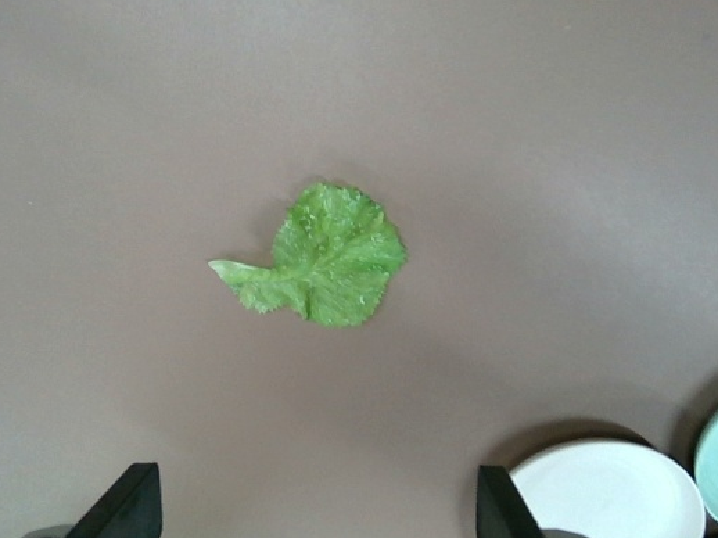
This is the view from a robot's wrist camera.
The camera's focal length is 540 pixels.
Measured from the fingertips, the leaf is 32cm away.
